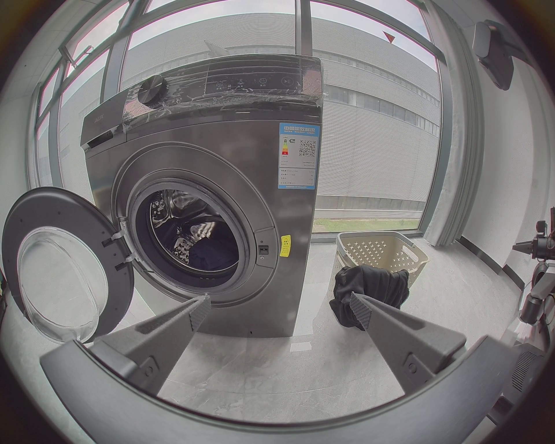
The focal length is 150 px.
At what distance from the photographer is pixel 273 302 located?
0.407m

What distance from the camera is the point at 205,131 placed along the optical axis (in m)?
0.214

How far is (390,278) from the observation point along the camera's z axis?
0.401 metres

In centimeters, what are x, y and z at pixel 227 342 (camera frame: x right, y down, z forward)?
(-20.5, 50.1, 50.2)

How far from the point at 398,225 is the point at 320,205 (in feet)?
3.108

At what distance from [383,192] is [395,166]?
25.9 centimetres

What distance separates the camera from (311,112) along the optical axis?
20.8cm

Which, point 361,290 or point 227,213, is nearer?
point 227,213

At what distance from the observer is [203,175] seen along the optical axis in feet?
0.837

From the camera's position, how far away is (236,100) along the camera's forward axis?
19.1 centimetres

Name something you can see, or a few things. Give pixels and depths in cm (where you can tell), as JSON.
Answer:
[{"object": "garment", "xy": [367, 286], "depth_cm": 40.1}, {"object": "drum", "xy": [193, 240]}]

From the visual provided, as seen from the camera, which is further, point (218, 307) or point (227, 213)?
point (218, 307)

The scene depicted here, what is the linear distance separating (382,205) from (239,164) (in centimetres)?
140.0

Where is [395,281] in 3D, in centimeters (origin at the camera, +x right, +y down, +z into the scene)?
(41.1, 21.1, 41.9)

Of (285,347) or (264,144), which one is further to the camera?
(285,347)

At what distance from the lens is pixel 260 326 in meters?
0.472

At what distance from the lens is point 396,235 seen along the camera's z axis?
0.638 m

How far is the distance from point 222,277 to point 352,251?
588mm
